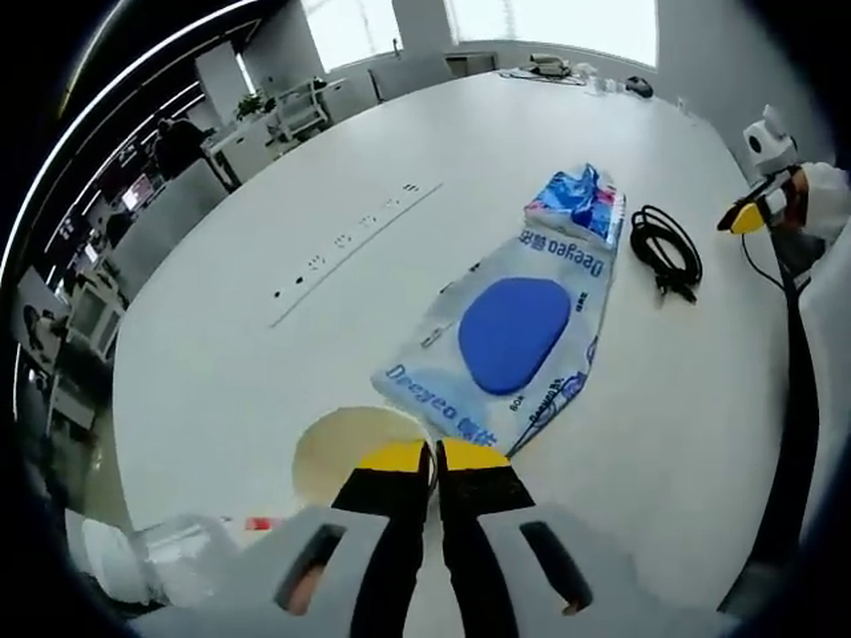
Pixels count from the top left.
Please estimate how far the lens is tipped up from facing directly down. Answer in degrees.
roughly 35°
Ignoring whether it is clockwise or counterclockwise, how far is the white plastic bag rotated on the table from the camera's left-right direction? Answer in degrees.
roughly 56°
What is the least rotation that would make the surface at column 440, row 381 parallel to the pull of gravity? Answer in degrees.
roughly 75°
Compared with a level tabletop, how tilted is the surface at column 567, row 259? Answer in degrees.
roughly 35°
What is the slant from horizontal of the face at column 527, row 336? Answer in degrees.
roughly 3°
